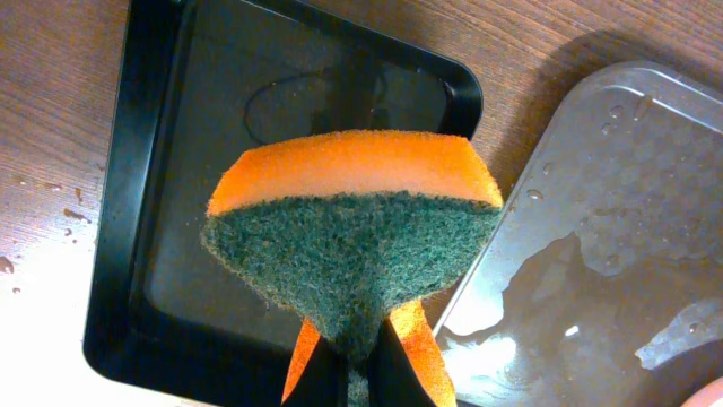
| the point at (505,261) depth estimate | 11 inches. |
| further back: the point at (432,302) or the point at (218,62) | The point at (432,302). |
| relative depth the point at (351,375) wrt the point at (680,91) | -7 inches. |
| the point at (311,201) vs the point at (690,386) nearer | The point at (311,201). |
